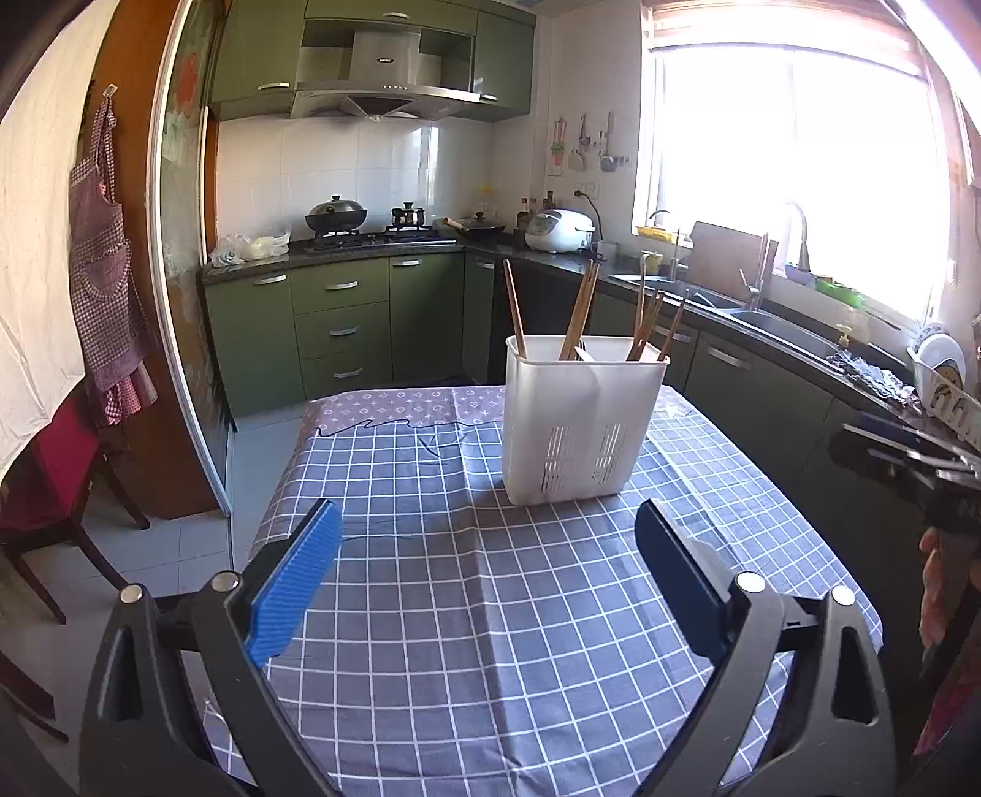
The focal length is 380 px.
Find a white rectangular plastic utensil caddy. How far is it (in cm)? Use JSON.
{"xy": [577, 419], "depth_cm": 32.3}
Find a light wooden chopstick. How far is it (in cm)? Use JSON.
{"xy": [580, 311], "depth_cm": 33.1}
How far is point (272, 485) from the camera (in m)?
1.335
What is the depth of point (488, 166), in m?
2.182
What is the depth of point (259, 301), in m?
1.405
